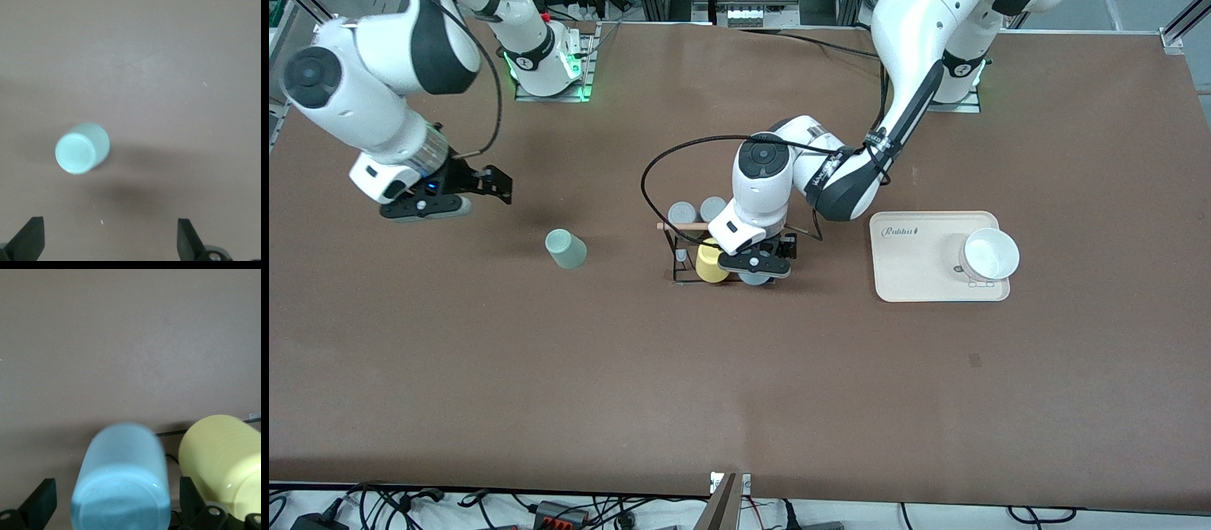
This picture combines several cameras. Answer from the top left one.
Aiming the end effector at the mint-green cup near column 82, row 148 requires, in the camera image, a move up.
The TCP must translate sideways to align with the mint-green cup near column 82, row 148, by 4.9 cm left.
Looking down the gripper's axis, the fingertips are behind the mint-green cup near column 82, row 148 by 14.4 cm.
